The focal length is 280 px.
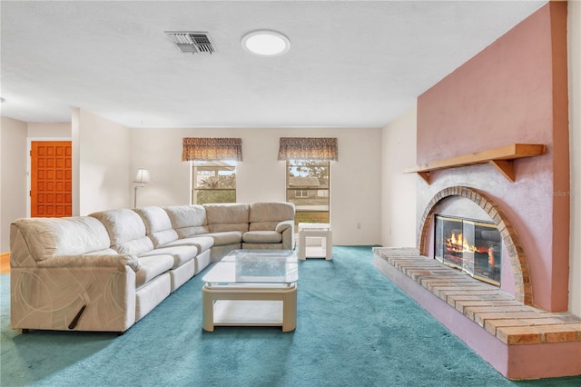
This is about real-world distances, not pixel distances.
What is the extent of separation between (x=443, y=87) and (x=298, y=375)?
3.21 metres

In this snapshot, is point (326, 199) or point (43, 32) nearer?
point (43, 32)

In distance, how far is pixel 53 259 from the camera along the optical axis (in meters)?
2.14

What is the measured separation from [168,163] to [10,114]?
101 inches

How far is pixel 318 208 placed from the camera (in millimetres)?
5902

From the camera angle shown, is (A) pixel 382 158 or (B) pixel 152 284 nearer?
(B) pixel 152 284

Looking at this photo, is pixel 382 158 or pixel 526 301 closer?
pixel 526 301

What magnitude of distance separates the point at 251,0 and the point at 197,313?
2502 mm

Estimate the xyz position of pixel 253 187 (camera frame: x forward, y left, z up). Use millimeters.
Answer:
(5746, 755, 121)

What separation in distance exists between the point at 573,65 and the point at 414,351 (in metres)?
2.17

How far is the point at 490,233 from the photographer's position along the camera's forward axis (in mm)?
2447

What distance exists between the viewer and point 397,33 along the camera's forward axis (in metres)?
2.27

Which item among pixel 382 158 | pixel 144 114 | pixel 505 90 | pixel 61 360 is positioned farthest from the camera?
pixel 382 158

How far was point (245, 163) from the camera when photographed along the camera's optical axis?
5.73 meters

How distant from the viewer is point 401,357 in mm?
1824

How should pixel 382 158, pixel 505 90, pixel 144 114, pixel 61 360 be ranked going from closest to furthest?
pixel 61 360 → pixel 505 90 → pixel 144 114 → pixel 382 158

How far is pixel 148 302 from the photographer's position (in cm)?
243

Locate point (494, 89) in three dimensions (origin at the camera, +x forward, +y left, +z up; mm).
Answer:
(2395, -1743, 889)

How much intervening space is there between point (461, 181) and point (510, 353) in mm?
1614

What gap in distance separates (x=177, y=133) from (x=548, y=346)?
6.03 meters

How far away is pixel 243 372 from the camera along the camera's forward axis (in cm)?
166

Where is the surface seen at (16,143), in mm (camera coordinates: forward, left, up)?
(5145, 5030, 909)

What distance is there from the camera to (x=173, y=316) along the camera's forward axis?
2414 mm
